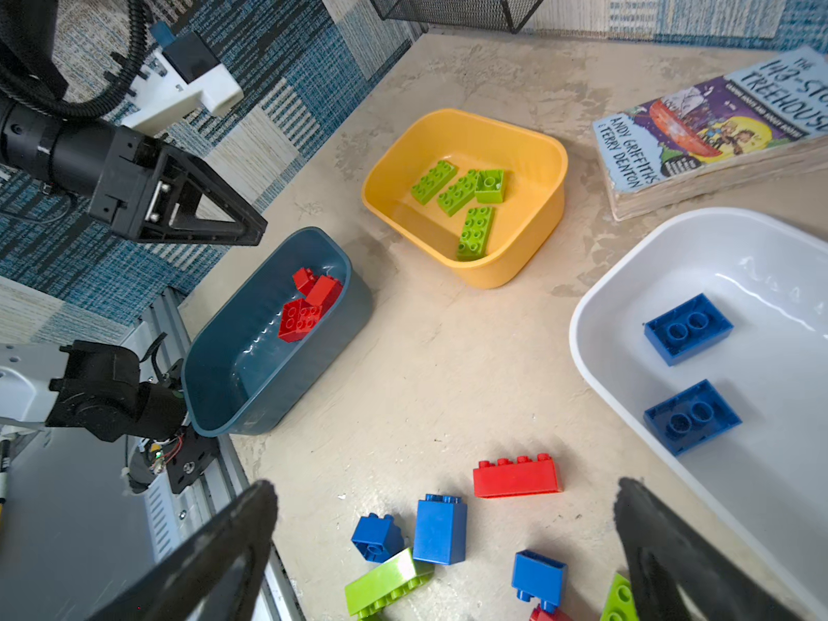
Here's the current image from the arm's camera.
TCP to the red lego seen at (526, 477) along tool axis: 12.1 centimeters
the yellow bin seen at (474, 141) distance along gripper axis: 43.6 centimeters
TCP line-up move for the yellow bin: 3.3 centimeters right / 6.6 centimeters up
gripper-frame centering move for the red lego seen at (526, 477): 5.9 centimeters right / 13.8 centimeters down
